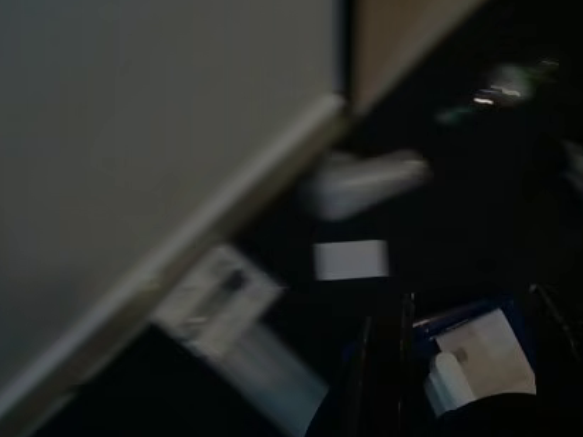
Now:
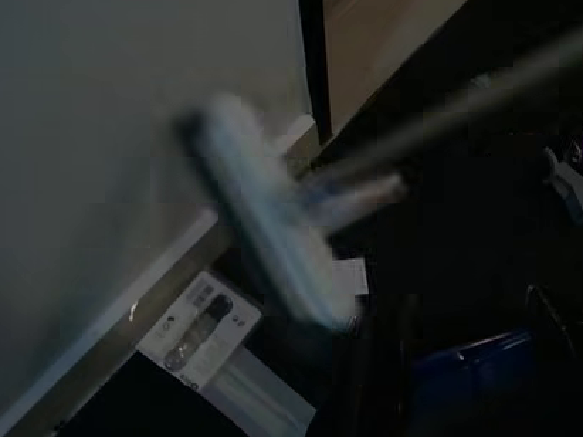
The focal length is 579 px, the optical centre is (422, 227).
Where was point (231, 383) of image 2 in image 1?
[243, 357]
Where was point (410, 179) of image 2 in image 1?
[434, 164]
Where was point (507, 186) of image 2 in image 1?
[525, 177]
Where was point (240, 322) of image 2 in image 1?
[254, 298]
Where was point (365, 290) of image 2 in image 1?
[381, 271]
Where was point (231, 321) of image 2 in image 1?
[246, 296]
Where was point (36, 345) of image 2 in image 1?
[56, 309]
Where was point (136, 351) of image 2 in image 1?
[150, 321]
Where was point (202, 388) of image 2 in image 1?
[212, 360]
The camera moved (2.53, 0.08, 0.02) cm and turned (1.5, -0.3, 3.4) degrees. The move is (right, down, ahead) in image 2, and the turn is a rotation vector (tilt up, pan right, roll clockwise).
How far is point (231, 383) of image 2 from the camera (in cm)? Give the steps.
In image 1: (243, 357)
Lens distortion: small
With the camera's turn undone = (243, 357) rotated by (-1.5, 0.3, -3.4) degrees = (254, 383)
Disparity in x = 254 - 231 = 23 px
Pixels from centre = 254 - 422 = -168 px
Depth = (focal length * move right - pixels from centre * move ahead) / disparity = (579 * 2.53 - (-168) * 0.02) / 23 = (1464.87 - (-3.36)) / 23 = 1468.23 / 23 = 63.8 cm
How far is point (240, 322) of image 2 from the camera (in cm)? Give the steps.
In image 1: (254, 298)
Lens distortion: small
With the camera's turn undone = (254, 298) rotated by (-1.5, 0.3, -3.4) degrees = (262, 323)
Disparity in x = 262 - 240 = 22 px
Pixels from centre = 262 - 422 = -160 px
Depth = (focal length * move right - pixels from centre * move ahead) / disparity = (579 * 2.53 - (-160) * 0.02) / 22 = (1464.87 - (-3.2)) / 22 = 1468.07 / 22 = 66.7 cm
